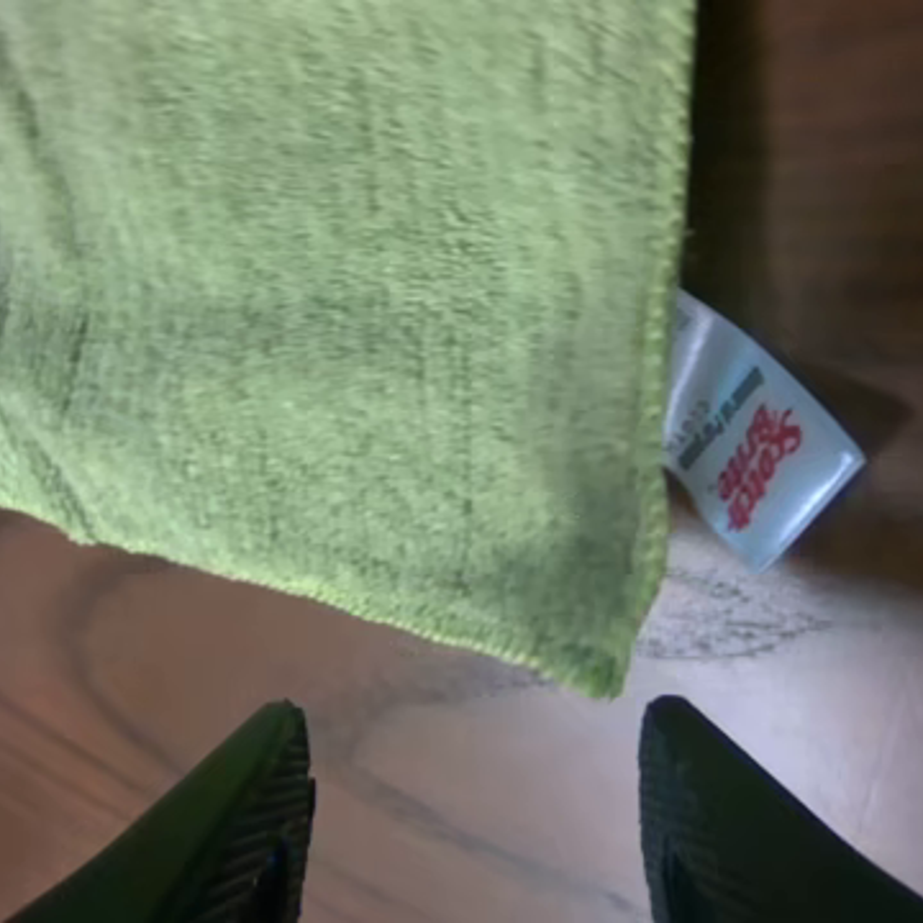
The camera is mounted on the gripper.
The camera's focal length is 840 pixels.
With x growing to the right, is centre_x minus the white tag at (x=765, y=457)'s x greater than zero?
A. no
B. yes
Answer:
A
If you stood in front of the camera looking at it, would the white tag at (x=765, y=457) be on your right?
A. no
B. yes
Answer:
A
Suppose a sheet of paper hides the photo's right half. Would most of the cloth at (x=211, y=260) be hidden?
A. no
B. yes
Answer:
A
